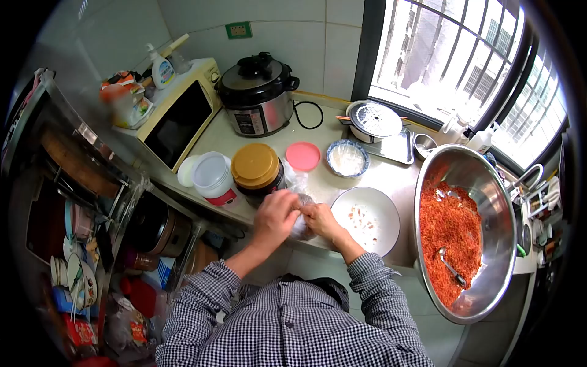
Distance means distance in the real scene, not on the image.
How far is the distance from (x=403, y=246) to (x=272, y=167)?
51.6 cm

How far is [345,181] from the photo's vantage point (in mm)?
624

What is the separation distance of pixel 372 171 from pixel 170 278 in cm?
103.4

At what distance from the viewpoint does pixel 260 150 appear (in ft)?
1.51

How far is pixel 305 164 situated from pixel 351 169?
15.8 centimetres

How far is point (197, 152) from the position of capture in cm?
73.0

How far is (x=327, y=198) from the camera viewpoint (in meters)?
0.59

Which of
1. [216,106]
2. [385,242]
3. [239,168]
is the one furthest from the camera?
[216,106]

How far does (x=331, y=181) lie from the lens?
62.7 cm

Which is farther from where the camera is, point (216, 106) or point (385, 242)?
point (216, 106)

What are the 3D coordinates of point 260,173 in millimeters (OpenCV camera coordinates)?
(-64, -8, 443)

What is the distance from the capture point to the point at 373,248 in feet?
1.60

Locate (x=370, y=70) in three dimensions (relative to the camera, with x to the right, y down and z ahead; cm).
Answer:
(30.7, -39.5, 56.8)

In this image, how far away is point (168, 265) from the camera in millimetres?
744

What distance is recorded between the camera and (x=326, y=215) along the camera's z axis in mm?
412

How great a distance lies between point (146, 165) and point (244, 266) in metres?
0.73

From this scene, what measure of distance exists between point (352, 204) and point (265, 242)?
0.34 m

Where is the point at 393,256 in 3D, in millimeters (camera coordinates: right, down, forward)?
(332, 251, 488)

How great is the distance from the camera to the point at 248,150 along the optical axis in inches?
18.23

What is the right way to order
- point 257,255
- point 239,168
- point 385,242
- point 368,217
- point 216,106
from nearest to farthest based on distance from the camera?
1. point 257,255
2. point 239,168
3. point 385,242
4. point 368,217
5. point 216,106

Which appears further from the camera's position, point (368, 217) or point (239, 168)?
point (368, 217)

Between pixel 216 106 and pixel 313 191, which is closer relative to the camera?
pixel 313 191

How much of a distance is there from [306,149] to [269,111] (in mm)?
203
